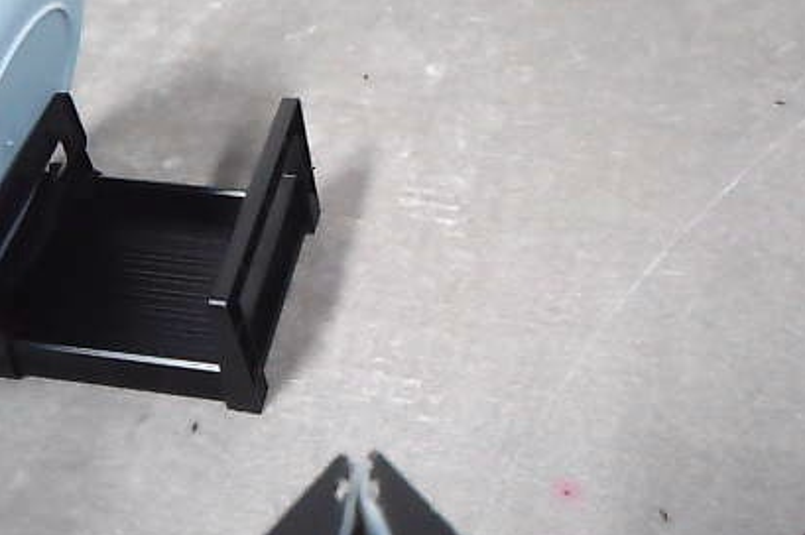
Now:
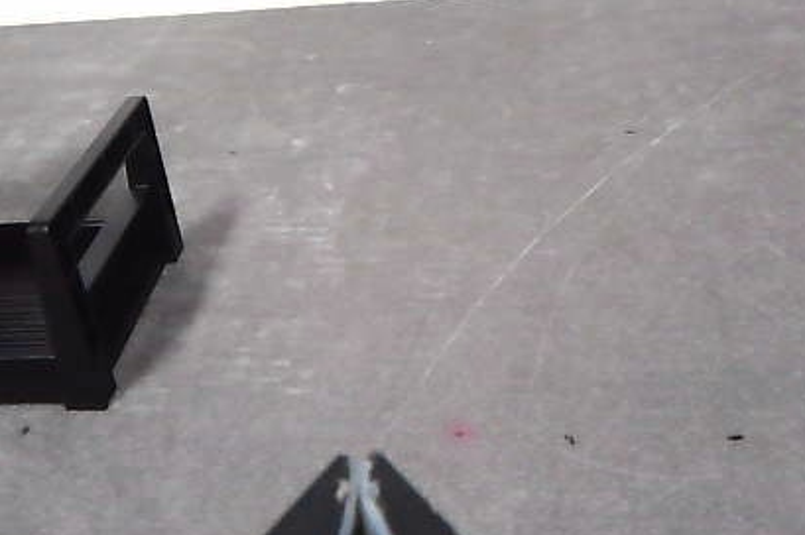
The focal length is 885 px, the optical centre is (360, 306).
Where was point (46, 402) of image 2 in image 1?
[210, 398]
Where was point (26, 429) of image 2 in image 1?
[195, 426]
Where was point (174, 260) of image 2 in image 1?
[312, 231]
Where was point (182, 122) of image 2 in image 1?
[312, 22]
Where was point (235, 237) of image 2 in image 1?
[369, 206]
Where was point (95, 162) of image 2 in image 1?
[262, 203]
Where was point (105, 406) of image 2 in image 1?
[260, 409]
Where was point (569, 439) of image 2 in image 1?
[663, 514]
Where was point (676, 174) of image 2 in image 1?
out of view
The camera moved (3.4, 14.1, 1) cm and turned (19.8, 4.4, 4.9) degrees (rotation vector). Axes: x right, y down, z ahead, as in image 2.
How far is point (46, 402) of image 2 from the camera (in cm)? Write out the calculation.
Same point in image 1: (210, 398)
Lens distortion: small
With the camera's turn undone = (210, 398) rotated by (-19.8, -4.4, -4.9) degrees = (142, 755)
Disparity in y = 755 - 402 = 353 px
Pixels from centre = 755 - 306 = 449 px
Depth = (focal length * move down - pixels from centre * move ahead) / disparity = (885 * 14.1 - 449 * 1) / 353 = (12478.5 - 449) / 353 = 12029.5 / 353 = 34.1 cm
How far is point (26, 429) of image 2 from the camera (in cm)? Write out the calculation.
Same point in image 1: (195, 426)
Lens distortion: small
With the camera's turn undone = (195, 426) rotated by (-19.8, -4.4, -4.9) degrees = (125, 792)
Disparity in y = 792 - 429 = 363 px
Pixels from centre = 792 - 306 = 486 px
Depth = (focal length * move down - pixels from centre * move ahead) / disparity = (885 * 14.1 - 486 * 1) / 363 = (12478.5 - 486) / 363 = 11992.5 / 363 = 33.0 cm
